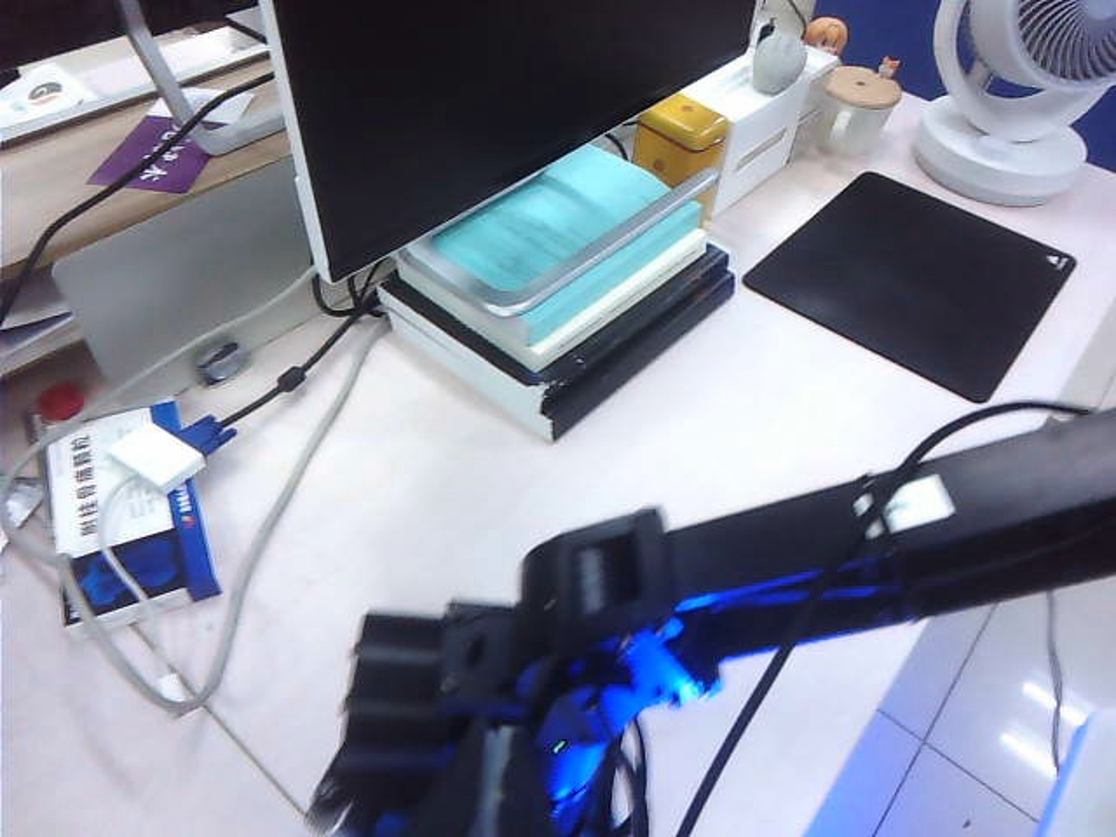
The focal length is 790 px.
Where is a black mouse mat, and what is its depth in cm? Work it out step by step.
Pixel: (916, 269)
Opposite edges: (806, 221), (1032, 334)
Apparent span = sqrt((1032 - 806)^2 + (334 - 221)^2) = 253 px
Actual span ≈ 27.1 cm
Depth = focal length * actual span / apparent span = 790 * 27.1 / 253 = 84.6 cm
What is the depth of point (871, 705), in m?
0.550
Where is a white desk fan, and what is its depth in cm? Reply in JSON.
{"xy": [1020, 79], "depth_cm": 83.3}
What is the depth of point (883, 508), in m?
0.257
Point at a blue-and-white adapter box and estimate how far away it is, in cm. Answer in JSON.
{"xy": [122, 513], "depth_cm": 58.5}
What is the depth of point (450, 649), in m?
0.320
